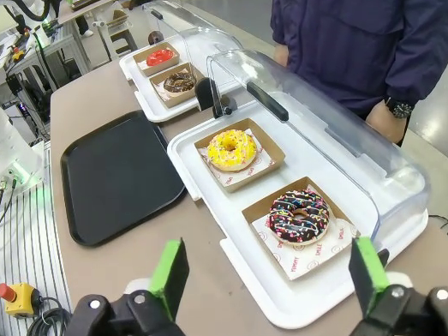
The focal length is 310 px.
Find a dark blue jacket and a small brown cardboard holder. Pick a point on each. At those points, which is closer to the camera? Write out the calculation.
Dark blue jacket: pixel (369, 10), depth ≈ 52.6 cm
Small brown cardboard holder: pixel (270, 152), depth ≈ 58.8 cm
Comparison: 52.6 < 58.8
Closer to the camera: dark blue jacket
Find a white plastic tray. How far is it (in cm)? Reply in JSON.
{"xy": [295, 303], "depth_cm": 39.1}
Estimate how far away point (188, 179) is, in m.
0.560
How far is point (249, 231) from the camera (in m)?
0.484
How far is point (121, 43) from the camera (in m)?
2.529
